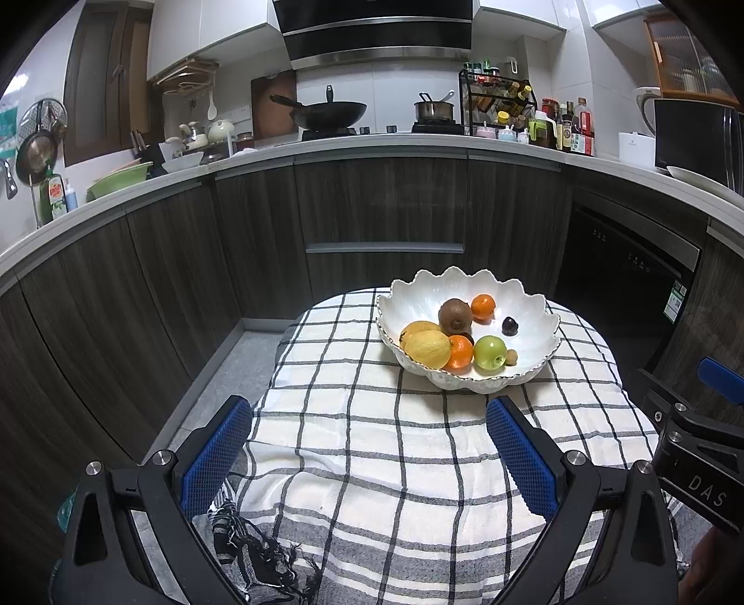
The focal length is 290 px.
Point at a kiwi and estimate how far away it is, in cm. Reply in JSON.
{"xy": [455, 316], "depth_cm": 42.7}
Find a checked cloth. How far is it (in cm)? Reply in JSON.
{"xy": [362, 465], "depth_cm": 28.0}
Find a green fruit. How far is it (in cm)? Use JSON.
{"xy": [489, 352], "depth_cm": 35.8}
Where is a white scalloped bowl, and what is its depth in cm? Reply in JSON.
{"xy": [414, 301], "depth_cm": 49.8}
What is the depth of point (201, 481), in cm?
6.4
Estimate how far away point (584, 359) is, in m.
0.378
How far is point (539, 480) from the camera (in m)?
0.063
